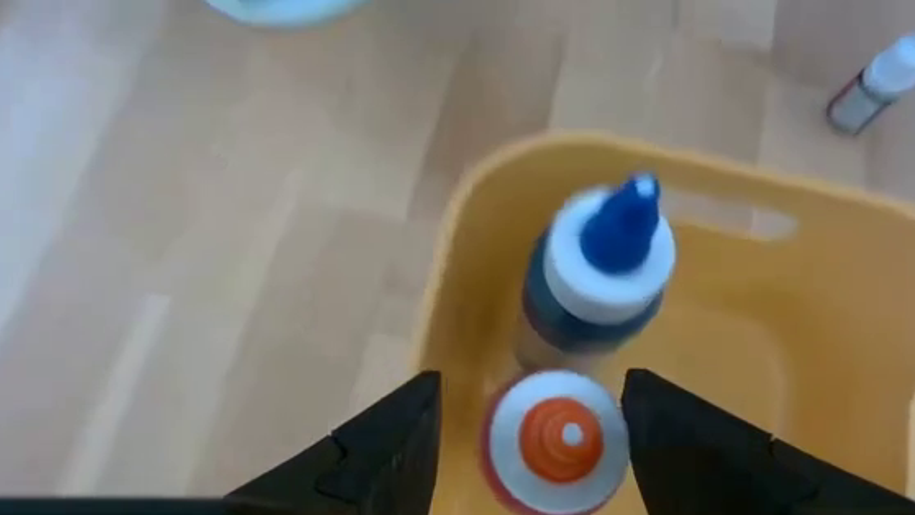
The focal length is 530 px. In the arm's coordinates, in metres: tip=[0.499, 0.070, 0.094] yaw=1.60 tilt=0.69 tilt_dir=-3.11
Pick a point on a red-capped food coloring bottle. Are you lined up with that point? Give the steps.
Red-capped food coloring bottle: at (556, 446)
Where the gripper would land if lowered vertically: (539, 392)
Offset right in the picture ≈ 0.003 m
Offset up in the picture ≈ -0.012 m
Picture right, in the arm's axes = (cos(yaw), sin(yaw)) = (cos(1.60), sin(1.60)) = (-0.029, 1.000)
Picture up, in the arm's axes = (-sin(yaw), cos(yaw)) = (-1.000, -0.029)
Move = offset right · picture right + offset up · picture up = 0.003 · (-0.029, 1.000) + (-0.012) · (-1.000, -0.029) = (0.012, 0.003) m
Target = tip + move = (0.499, 0.070) + (0.012, 0.003) = (0.511, 0.073) m
Distance to move = √(0.012² + 0.003²) = 0.012 m
Lined up (within 0.02 m)? 0.012 < 0.02, so yes
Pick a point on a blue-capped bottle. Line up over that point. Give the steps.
Blue-capped bottle: at (609, 273)
Where the gripper would land if lowered vertically: (539, 392)
Offset right in the picture ≈ 0.015 m
Offset up in the picture ≈ 0.024 m
Picture right, in the arm's axes = (cos(yaw), sin(yaw)) = (cos(1.60), sin(1.60)) = (-0.029, 1.000)
Picture up, in the arm's axes = (-sin(yaw), cos(yaw)) = (-1.000, -0.029)
Move = offset right · picture right + offset up · picture up = 0.015 · (-0.029, 1.000) + 0.024 · (-1.000, -0.029) = (-0.024, 0.014) m
Target = tip + move = (0.499, 0.070) + (-0.024, 0.014) = (0.475, 0.084) m
Distance to move = √((-0.024)² + 0.014²) = 0.028 m
Lined up to begin with (within 0.02 m)? 0.028 ≥ 0.02, so no
